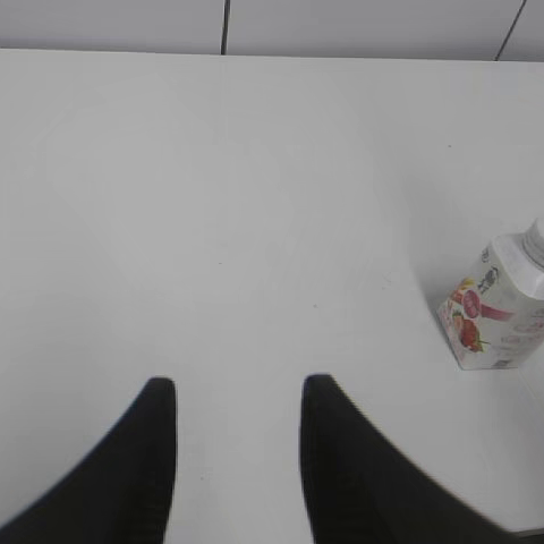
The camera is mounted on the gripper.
1. Say whether the arm needs to shift left or right to align with the bottle.
right
2. Distance of the bottle from the lens? (Unit: cm)
35.5
